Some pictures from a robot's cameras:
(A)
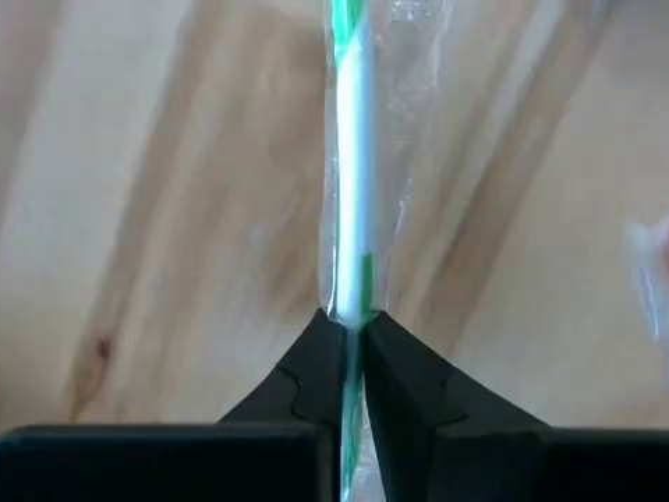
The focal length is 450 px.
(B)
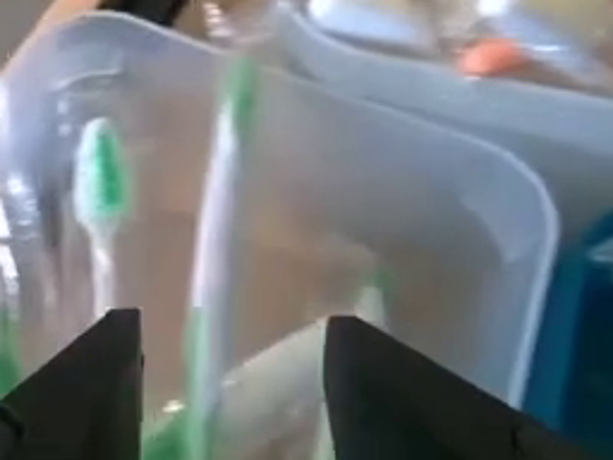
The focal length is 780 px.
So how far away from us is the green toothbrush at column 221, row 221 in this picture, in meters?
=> 0.172 m
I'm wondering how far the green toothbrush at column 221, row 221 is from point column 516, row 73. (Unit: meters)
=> 0.072 m
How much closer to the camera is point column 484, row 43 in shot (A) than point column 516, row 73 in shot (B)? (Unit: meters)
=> 0.064 m
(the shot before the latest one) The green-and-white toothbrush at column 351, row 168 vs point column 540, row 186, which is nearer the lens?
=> the green-and-white toothbrush at column 351, row 168
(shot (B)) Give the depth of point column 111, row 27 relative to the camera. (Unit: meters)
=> 0.188 m
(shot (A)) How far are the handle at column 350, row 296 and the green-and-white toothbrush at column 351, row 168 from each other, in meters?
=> 0.028 m
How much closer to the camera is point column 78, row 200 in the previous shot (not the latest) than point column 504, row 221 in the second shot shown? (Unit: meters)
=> 0.071 m
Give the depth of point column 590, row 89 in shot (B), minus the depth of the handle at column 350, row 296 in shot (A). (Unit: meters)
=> 0.088 m
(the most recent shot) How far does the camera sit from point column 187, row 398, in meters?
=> 0.165 m
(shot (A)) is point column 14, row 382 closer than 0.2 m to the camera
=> yep
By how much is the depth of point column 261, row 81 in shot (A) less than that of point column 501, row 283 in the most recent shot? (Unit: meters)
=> 0.073 m
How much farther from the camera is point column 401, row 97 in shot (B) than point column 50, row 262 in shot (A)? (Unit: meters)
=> 0.065 m
